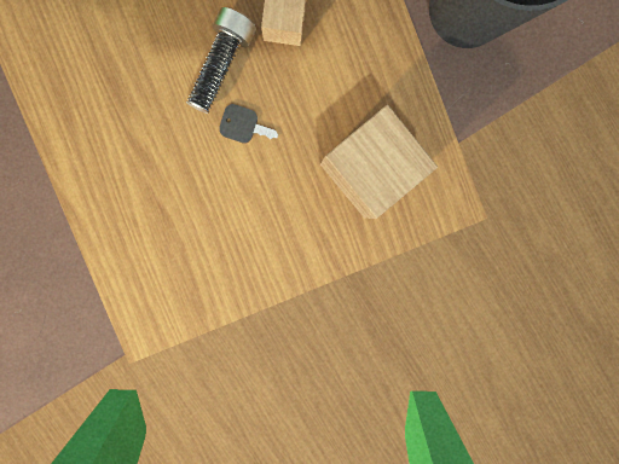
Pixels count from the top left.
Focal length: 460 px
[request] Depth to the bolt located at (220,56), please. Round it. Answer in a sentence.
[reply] The depth is 35 centimeters.
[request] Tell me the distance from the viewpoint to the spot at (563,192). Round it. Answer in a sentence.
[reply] It's 103 centimeters away.
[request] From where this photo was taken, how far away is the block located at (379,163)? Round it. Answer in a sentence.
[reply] The depth is 33 centimeters.
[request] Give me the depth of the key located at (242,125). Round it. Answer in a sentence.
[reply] The camera is 38 centimeters from the key located at (242,125).
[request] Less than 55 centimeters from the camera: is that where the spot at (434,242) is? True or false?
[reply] false
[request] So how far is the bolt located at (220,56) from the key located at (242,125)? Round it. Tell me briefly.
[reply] Somewhere around 5 centimeters.
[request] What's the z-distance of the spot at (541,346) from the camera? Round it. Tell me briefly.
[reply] Roughly 104 centimeters.
